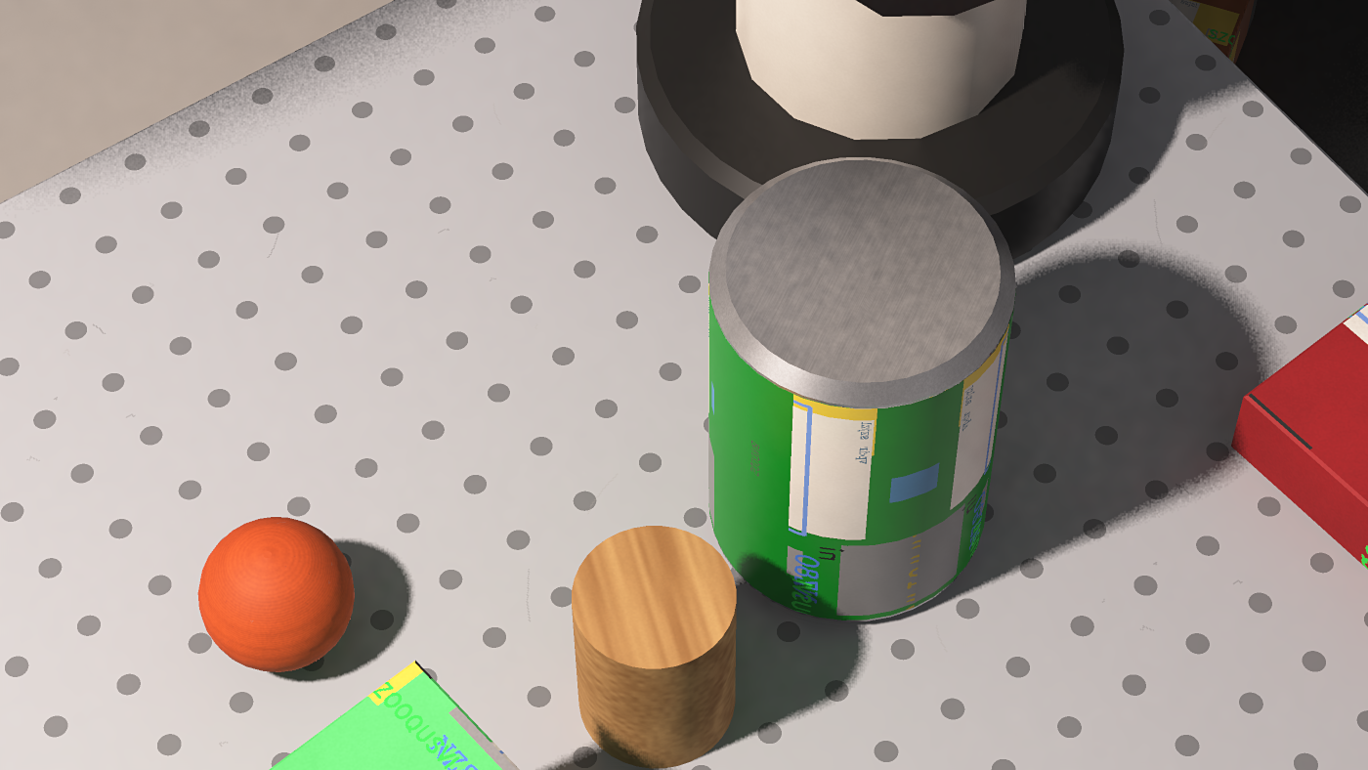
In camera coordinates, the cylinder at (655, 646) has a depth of 0.763 meters.
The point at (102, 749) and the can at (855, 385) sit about 0.223 meters from each other.
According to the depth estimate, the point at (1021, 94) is 0.881 meters from the camera.
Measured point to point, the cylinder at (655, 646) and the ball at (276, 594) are 0.100 meters apart.
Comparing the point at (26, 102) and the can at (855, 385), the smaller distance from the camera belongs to the can at (855, 385).
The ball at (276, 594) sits 0.790 meters from the camera.
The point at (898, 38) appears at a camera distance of 0.837 meters.
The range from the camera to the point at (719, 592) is 0.771 meters.
